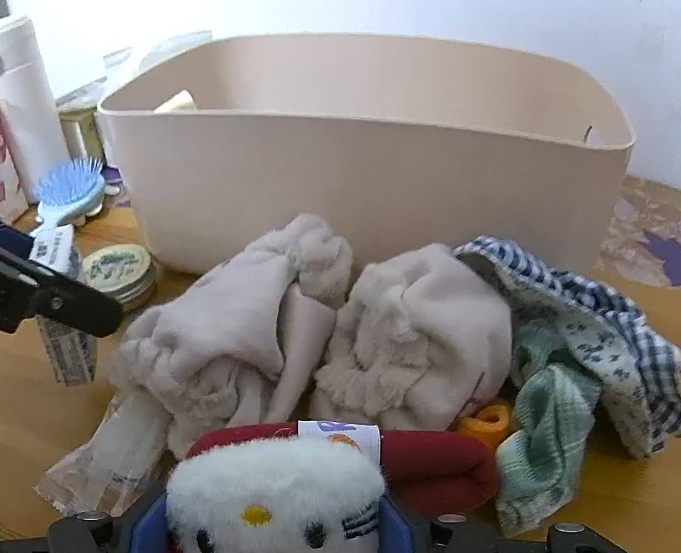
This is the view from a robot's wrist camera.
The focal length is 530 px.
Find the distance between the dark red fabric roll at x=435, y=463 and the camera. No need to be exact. Approx. 138 millimeters.
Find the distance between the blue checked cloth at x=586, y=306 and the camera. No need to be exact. Approx. 210 millimeters.
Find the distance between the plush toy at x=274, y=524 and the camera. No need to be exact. Approx. 107 millimeters.
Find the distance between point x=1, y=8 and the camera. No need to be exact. Approx. 532 millimeters.
